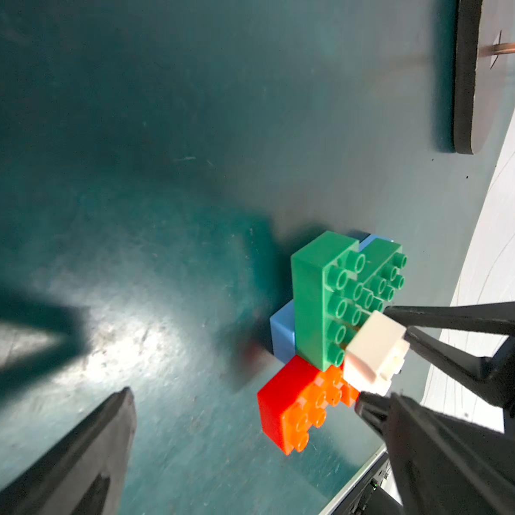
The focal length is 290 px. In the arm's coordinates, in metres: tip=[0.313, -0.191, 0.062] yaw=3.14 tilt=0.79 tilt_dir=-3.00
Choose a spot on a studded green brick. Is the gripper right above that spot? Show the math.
Studded green brick: pixel (344, 281)
Going straight down, the gripper lands at: (182, 342)
Offset right in the image ~ 0.061 m
Offset up in the image ~ 0.021 m
Image right, in the arm's axes = (cos(yaw), sin(yaw)) = (cos(3.14), sin(3.14)) = (-1.000, 0.002)
Image up, in the arm's axes = (-sin(yaw), cos(yaw)) = (-0.002, -1.000)
Move = offset right * image right + offset up * image up = 0.061 * (-1.000, 0.002) + 0.021 * (-0.002, -1.000) = (-0.061, -0.021) m
Goal = tip + move = (0.313, -0.191) + (-0.061, -0.021) = (0.252, -0.212) m
Distance to move = sqrt((-0.061)**2 + (-0.021)**2) = 0.065 m
Lined up (within 0.02 m)? 0.065 >= 0.02, so no
